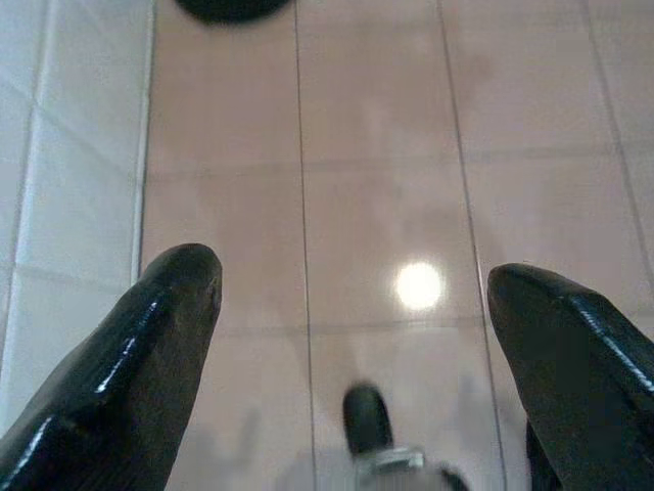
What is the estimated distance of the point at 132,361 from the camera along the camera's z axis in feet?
0.198

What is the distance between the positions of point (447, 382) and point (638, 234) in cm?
41.8

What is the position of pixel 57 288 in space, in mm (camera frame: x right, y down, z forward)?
(-323, 58, 488)

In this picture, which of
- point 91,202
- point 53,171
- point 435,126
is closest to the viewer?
point 53,171

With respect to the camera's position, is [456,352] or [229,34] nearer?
[456,352]

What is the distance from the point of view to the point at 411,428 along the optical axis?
62.1 cm

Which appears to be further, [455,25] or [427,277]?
[455,25]

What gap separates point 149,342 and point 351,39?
87.1 centimetres

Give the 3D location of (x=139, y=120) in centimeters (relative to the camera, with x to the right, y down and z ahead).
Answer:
(-34.4, -21.9, 74.9)

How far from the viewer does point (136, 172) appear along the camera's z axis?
720 millimetres

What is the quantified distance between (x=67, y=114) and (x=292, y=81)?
0.410m

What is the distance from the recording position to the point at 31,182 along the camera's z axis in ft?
1.515

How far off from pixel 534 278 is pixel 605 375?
25 mm

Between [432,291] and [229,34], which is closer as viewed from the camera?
[432,291]

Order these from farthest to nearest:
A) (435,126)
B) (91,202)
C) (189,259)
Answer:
(435,126), (91,202), (189,259)

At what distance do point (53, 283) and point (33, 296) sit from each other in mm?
34

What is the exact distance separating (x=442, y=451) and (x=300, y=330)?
0.280 m

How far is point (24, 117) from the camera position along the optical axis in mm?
458

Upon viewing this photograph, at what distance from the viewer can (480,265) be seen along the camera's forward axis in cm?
68.0

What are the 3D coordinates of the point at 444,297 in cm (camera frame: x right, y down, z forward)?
(18.8, 9.2, 66.9)

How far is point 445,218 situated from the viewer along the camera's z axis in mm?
707

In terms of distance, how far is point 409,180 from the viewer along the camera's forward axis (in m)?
0.731

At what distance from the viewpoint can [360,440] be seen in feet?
1.927
